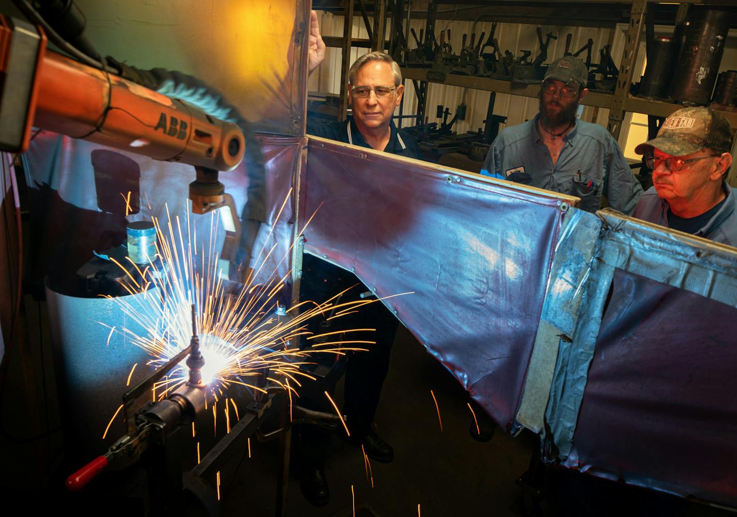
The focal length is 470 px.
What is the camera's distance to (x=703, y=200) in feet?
6.48

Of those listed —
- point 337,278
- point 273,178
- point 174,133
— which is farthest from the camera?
point 337,278

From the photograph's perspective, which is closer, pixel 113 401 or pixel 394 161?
pixel 394 161

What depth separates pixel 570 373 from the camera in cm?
130

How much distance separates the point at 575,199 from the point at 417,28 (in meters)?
9.72

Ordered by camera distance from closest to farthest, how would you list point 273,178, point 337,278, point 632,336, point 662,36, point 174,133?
point 174,133
point 632,336
point 273,178
point 337,278
point 662,36

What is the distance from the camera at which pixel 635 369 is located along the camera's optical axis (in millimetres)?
1213

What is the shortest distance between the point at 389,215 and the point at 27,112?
1.13 meters

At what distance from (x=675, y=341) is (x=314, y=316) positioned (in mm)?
1526

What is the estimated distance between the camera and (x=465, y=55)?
4953mm

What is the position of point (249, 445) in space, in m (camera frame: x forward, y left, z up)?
(2.83, 0.71, -1.12)

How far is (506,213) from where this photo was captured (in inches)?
53.4

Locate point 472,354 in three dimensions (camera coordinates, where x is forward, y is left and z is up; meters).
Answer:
(1.56, -0.34, -0.32)

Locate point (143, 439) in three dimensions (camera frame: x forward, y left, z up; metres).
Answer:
(1.19, 0.57, -0.46)

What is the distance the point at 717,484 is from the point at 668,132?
56.6 inches

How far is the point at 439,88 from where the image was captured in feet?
31.7

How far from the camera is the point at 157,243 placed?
6.57 ft

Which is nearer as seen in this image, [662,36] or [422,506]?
[422,506]

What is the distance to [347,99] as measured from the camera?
557cm

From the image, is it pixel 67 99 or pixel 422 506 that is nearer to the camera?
pixel 67 99

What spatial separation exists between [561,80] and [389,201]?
1848 millimetres

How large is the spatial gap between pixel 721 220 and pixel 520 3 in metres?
4.10

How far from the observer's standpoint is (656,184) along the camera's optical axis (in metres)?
2.04
